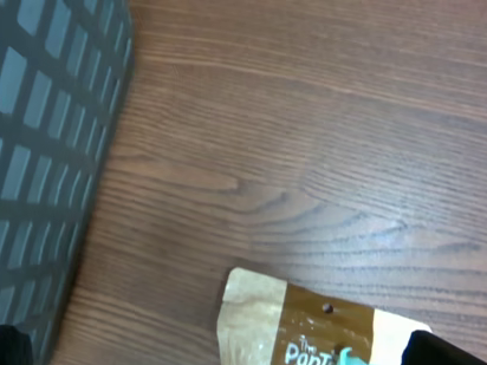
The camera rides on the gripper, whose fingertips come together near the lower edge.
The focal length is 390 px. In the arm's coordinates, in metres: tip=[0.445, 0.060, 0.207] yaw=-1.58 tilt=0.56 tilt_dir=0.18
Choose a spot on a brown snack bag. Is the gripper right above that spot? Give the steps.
Brown snack bag: at (287, 326)
Where the gripper would land: (240, 282)
Gap right in the image ≈ 0.035 m
Gap up in the image ≈ -0.030 m
Image right, in the arm's axes = (cos(yaw), sin(yaw)) = (cos(-1.58), sin(-1.58)) = (-0.009, -1.000)
Image up, in the arm's axes = (-sin(yaw), cos(yaw)) = (1.000, -0.009)
Move = gap right * image right + gap up * image up = 0.035 * (-0.009, -1.000) + (-0.030) * (1.000, -0.009) = (-0.030, -0.035) m
Target = tip + move = (0.445, 0.060) + (-0.030, -0.035) = (0.415, 0.025) m
Distance to move = sqrt((-0.030)^2 + (-0.035)^2) = 0.046 m
Lined up (within 0.02 m)? 0.046 >= 0.02, so no
